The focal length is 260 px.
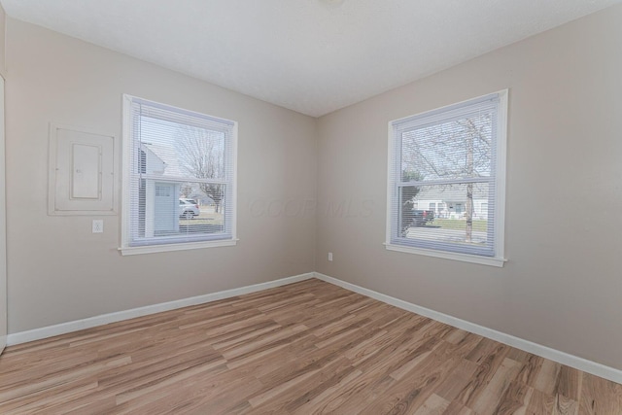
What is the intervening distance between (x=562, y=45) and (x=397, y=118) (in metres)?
1.49

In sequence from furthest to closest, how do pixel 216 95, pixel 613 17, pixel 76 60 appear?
pixel 216 95, pixel 76 60, pixel 613 17

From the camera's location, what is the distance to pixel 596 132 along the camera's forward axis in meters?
1.97

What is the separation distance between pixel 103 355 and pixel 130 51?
9.31 feet

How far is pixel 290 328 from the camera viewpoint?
2.62m

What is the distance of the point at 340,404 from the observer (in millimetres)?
1642

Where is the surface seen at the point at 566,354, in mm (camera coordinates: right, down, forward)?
(2056, 1183, 2080)

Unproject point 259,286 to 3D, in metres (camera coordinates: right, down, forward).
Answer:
(-0.75, 1.14, 3.74)

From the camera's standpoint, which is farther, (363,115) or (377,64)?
(363,115)

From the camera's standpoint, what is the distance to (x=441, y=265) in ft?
9.34

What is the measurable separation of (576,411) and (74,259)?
4060mm

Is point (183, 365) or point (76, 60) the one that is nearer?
point (183, 365)

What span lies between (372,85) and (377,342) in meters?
2.89

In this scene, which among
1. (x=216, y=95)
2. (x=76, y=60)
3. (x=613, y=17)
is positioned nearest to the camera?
(x=613, y=17)

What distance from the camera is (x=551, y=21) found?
2.08 meters

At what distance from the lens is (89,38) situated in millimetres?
2432

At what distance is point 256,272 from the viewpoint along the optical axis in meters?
3.73

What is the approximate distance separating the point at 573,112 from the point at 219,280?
3943 millimetres

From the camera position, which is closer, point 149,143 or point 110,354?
point 110,354

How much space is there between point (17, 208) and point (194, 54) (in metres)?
2.10

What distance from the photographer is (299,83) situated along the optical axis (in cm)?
320

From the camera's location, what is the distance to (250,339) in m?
2.40

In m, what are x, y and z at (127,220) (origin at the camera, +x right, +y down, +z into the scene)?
(-1.92, 0.13, 2.71)
